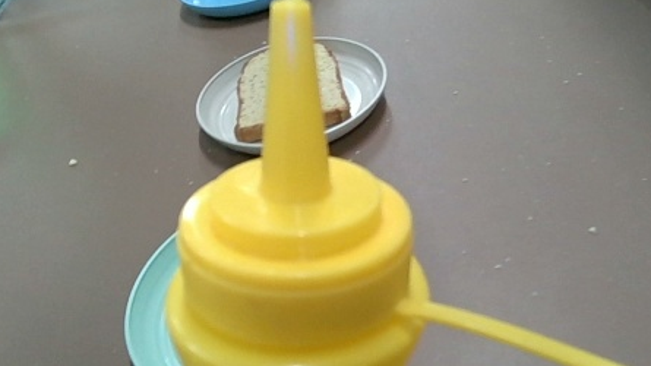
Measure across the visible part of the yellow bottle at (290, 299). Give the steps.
Real span ≈ 3.6 cm
Edges: (180, 253), (411, 350)
Span in pixels = √((411 - 180)² + (350 - 253)²) = 251 px
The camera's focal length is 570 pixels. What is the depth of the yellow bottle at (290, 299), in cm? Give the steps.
Depth = focal length × real span / span in pixels = 570 × 3.6 / 251 = 8.2 cm
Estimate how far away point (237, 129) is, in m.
0.55
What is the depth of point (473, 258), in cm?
42.2
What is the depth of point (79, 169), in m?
0.59
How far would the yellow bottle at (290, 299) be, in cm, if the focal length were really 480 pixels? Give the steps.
Depth = focal length × real span / span in pixels = 480 × 3.6 / 251 = 6.9 cm
